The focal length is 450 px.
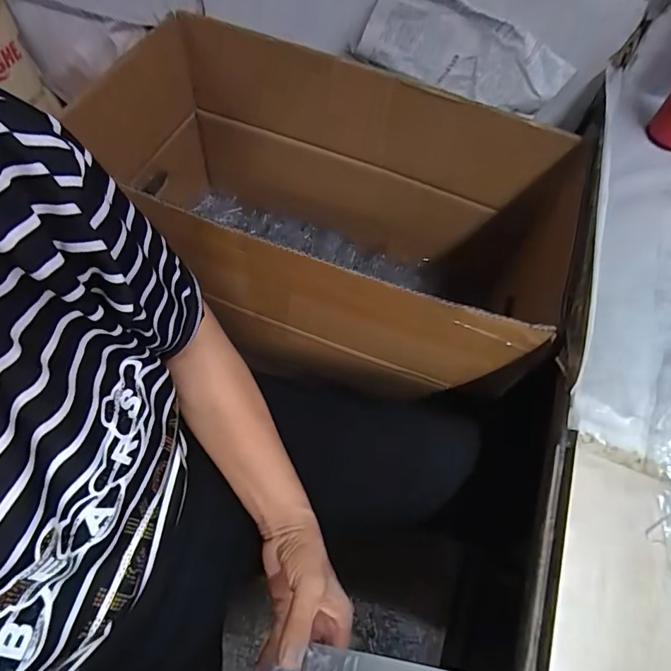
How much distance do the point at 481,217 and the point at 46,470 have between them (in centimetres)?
71.3

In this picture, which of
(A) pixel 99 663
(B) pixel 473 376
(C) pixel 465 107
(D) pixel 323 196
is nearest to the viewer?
(A) pixel 99 663

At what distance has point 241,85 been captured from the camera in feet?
2.24

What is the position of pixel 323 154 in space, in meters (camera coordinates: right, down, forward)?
(-0.020, -0.309, 0.755)

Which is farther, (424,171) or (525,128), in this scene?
(424,171)

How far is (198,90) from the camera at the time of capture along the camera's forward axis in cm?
70.1

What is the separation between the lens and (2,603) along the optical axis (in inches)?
9.20

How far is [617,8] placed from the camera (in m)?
0.56

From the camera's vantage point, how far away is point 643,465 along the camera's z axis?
1.156 ft

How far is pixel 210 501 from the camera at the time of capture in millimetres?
435

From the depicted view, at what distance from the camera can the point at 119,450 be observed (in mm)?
279

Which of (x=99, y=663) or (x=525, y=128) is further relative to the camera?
(x=525, y=128)

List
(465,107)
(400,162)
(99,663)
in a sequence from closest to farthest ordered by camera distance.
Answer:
1. (99,663)
2. (465,107)
3. (400,162)

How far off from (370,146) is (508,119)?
0.21m

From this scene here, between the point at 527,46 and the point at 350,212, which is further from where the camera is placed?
the point at 350,212

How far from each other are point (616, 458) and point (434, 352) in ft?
0.67

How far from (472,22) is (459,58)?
1.87 inches

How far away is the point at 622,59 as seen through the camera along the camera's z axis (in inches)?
24.27

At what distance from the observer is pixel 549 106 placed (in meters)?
0.68

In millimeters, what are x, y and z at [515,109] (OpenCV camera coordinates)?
(273, -344, 677)

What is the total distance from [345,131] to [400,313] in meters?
0.38

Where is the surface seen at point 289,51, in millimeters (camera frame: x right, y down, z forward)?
(-63, -389, 605)

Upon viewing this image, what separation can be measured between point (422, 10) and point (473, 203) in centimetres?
28.5
